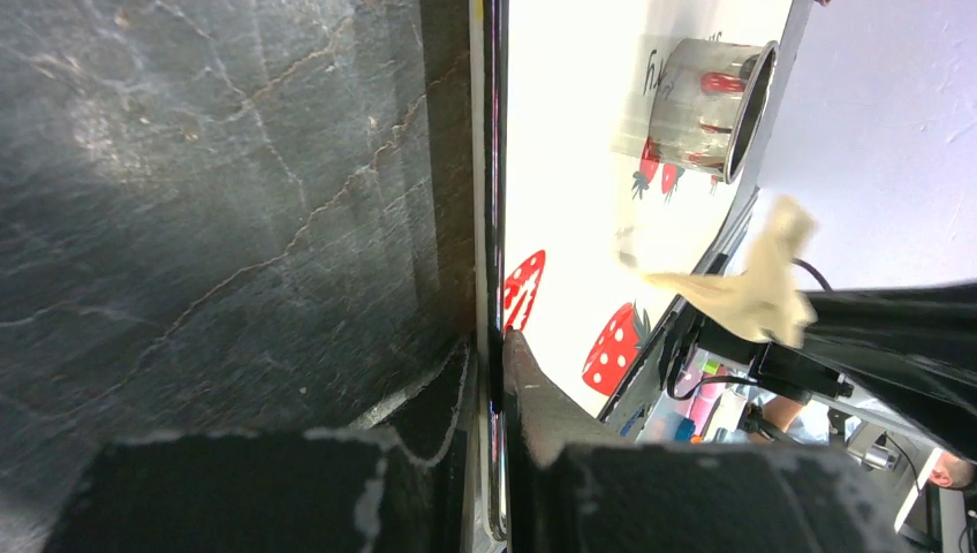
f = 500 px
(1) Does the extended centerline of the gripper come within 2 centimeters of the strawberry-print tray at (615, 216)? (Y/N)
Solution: N
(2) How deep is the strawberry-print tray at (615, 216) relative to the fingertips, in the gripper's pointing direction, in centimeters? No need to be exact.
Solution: 8
